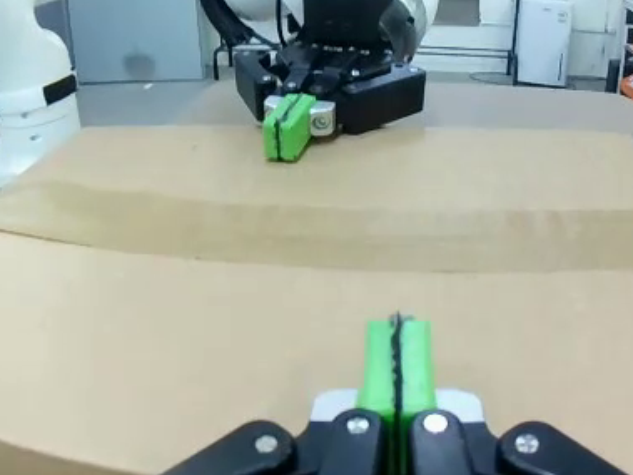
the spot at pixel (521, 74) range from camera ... 354 centimeters
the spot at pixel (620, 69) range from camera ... 286 centimeters
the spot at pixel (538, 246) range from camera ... 22 centimeters
